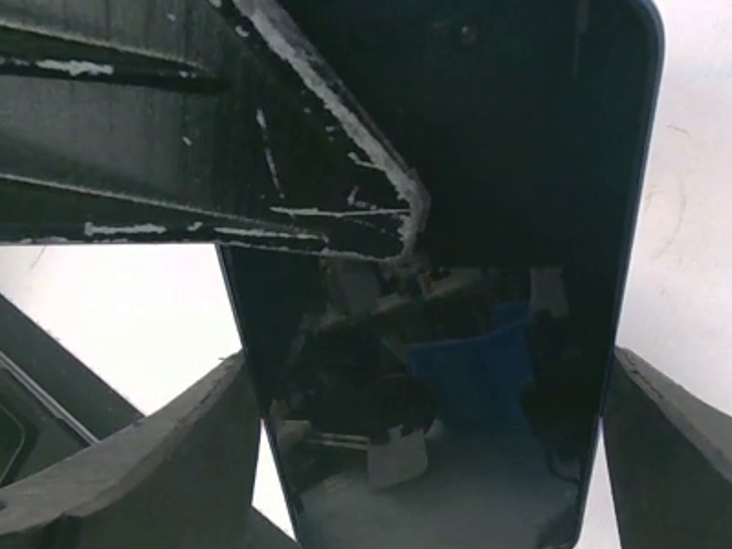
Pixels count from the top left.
The camera sees point 441,70 at a depth of 4.0 in.
The distance between the lens and point 598,140 is 4.2 in.
distance from point 441,70 to point 131,182 is roughly 1.8 in
